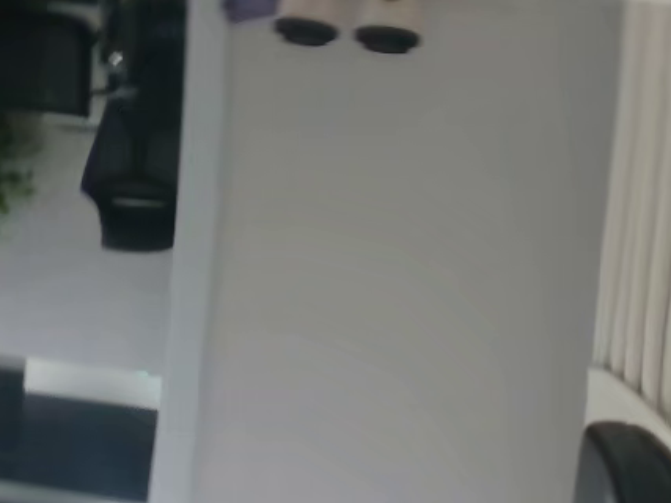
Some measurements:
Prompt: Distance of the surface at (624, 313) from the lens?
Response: The depth of the surface at (624, 313) is 4 feet.

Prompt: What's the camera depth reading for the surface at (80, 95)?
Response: Measured from the camera, the surface at (80, 95) is 10 feet away.

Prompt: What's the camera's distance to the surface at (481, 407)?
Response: The surface at (481, 407) has a depth from the camera of 5 feet.

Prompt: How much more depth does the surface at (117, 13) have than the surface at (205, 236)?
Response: The surface at (117, 13) is more remote from the camera than the surface at (205, 236) by 5 feet.

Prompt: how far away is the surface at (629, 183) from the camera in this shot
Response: The surface at (629, 183) is at a depth of 3 feet.

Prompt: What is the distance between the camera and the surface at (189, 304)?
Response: The camera sees the surface at (189, 304) at a depth of 5 feet.

